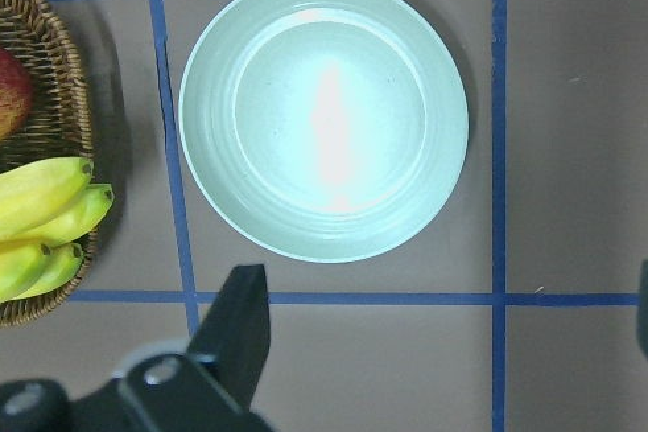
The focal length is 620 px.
[request] How far is the plate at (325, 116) from where the fingertips are? Measure in inches. No need to be exact. Use a full sentence.
[reply] Measured from the fingertips, the plate is 11 in away.
[request] For alignment with the basket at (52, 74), would you move the gripper left or right? Use a full sentence.
[reply] For alignment with the basket, the direction of travel is left.
[request] Which way, up or down in its own camera frame, should the end effector shift to point directly at the basket? Use a full sentence.
[reply] As shown by the wrist cam, the gripper reaches the basket in aim by moving up.
